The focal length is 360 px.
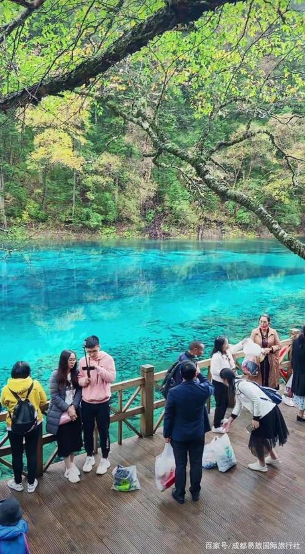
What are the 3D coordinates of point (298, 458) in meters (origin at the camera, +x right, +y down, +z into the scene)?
(1.62, 2.01, 4.00)

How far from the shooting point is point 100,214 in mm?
31062

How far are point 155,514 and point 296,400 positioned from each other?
2510 mm

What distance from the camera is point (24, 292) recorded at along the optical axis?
1673 centimetres

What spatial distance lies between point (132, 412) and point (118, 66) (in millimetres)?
4951

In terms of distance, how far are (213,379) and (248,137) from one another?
2.81 metres

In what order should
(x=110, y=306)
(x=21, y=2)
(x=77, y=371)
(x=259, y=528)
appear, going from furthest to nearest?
(x=110, y=306)
(x=77, y=371)
(x=259, y=528)
(x=21, y=2)

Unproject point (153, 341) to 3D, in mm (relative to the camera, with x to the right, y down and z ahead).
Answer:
(37, 2052, 11500)

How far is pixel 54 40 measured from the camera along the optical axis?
13.8ft

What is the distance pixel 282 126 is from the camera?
24641 millimetres

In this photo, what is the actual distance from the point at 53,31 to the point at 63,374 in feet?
14.5

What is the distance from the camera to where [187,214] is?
32.2 metres

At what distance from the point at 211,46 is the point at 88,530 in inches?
203

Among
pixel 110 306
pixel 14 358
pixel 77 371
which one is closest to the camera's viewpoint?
pixel 77 371

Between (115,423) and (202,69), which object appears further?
(115,423)

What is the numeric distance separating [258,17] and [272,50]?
1.62 feet

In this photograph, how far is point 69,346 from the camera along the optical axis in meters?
11.2

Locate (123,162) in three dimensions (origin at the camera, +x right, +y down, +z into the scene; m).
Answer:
(-2.42, -9.59, 30.17)

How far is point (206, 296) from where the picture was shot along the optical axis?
56.5ft

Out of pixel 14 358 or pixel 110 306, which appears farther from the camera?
pixel 110 306

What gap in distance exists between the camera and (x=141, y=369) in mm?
4293

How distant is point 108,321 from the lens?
44.6ft

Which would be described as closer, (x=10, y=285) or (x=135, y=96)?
(x=135, y=96)
